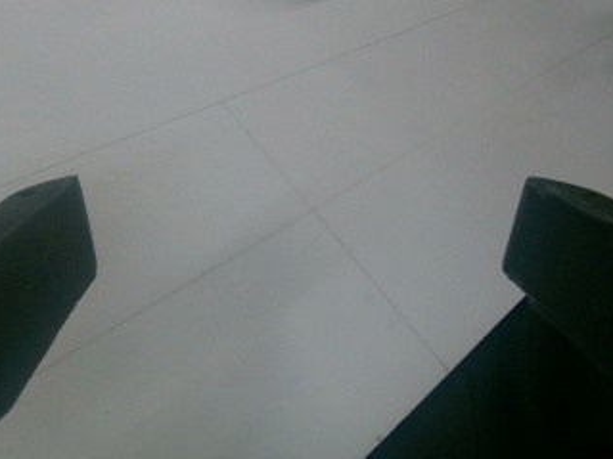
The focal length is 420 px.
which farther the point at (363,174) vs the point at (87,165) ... point at (363,174)
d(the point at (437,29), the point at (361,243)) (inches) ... 9.1
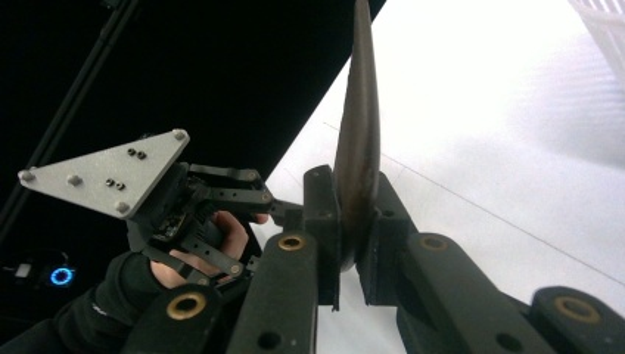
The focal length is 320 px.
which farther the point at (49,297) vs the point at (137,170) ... point at (49,297)
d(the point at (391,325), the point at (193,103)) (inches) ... 37.5
